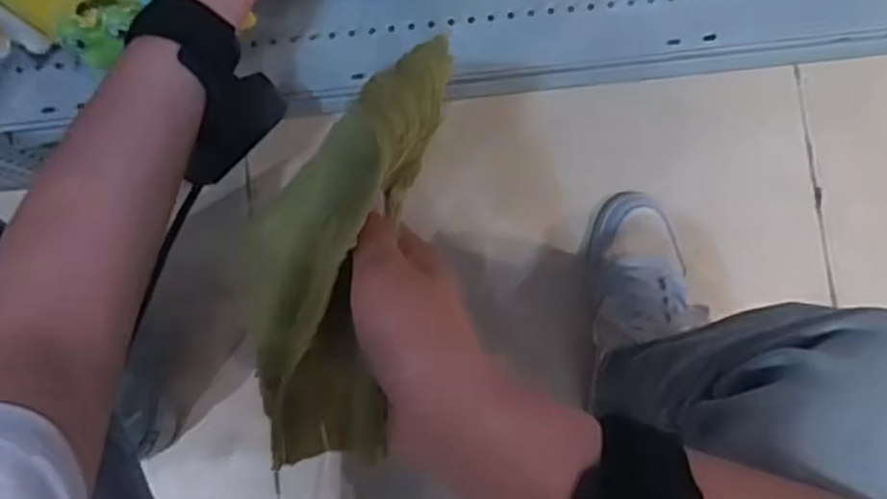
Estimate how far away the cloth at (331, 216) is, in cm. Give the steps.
Edge pixels: (438, 34), (365, 459)
Real size ≈ 19.2 cm
Size in the image = √((438 − 365)² + (459 − 34)²) = 431 px
Focal length ≈ 740 px
Distance = focal length × real size / size in the image = 740 × 19.2 / 431 = 33.0 cm
